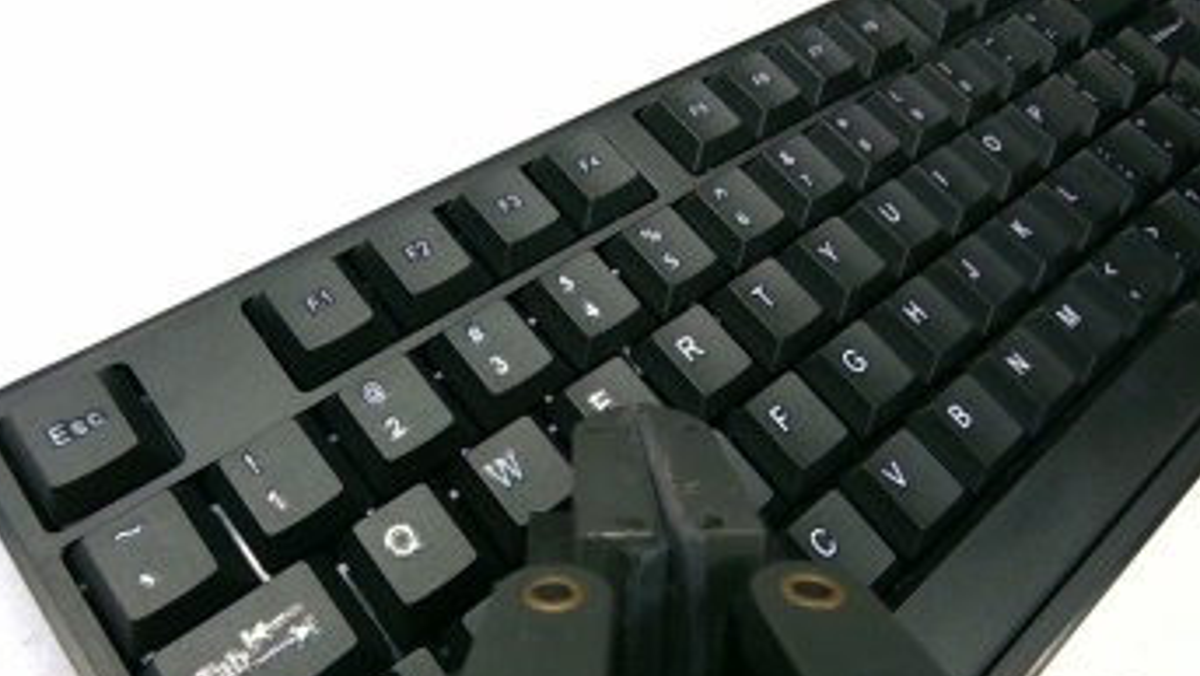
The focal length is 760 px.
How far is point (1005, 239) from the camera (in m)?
0.15
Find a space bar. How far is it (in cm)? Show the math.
Pixel: (1012, 558)
Edges: (1040, 460), (1107, 521)
Apparent span = sqrt((1107 - 1040)**2 + (521 - 460)**2) = 91 px
True span ~ 1.5 cm
Distance = focal length * true span / apparent span = 760 * 1.5 / 91 = 12.5 cm
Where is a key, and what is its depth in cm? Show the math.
Pixel: (85, 443)
Edges: (54, 383), (116, 496)
Apparent span = sqrt((116 - 54)**2 + (496 - 383)**2) = 129 px
True span ~ 1.9 cm
Distance = focal length * true span / apparent span = 760 * 1.9 / 129 = 11.2 cm
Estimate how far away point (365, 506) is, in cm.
11.0
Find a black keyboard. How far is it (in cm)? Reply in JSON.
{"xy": [921, 243], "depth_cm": 14.8}
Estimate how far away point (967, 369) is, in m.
0.14
